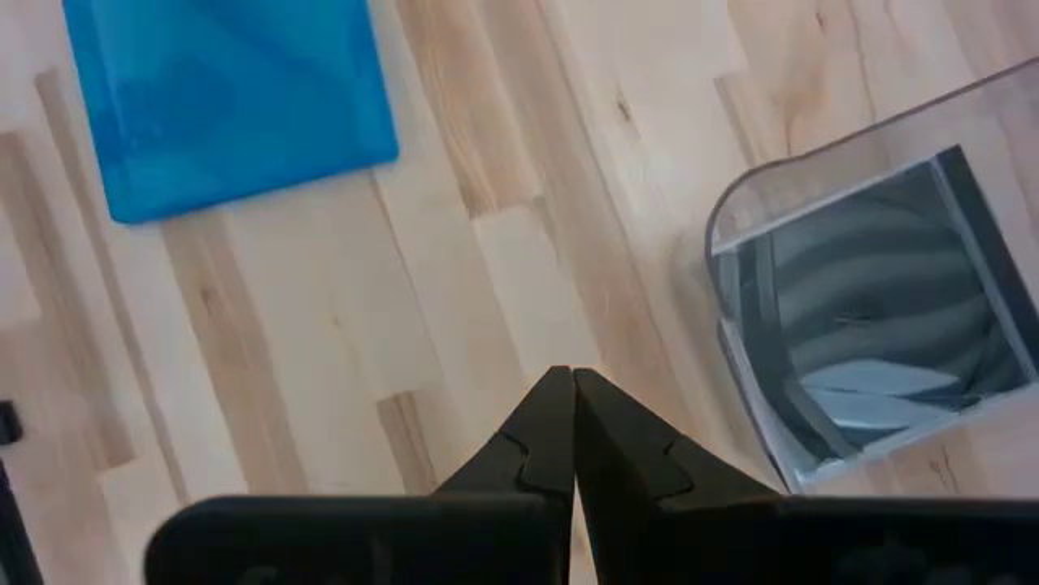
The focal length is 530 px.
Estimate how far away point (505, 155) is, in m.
0.300
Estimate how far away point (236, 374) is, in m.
0.310
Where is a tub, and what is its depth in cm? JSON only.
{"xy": [879, 317], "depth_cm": 25.8}
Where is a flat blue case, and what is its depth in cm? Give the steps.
Position in the image: (228, 90)
Edges: (88, 115), (378, 50)
Span in the image = √((378 − 88)² + (115 − 50)²) = 297 px
Real span ≈ 17.7 cm
Depth = focal length × real span ÷ span in the image = 530 × 17.7 ÷ 297 = 31.6 cm
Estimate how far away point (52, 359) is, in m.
0.316
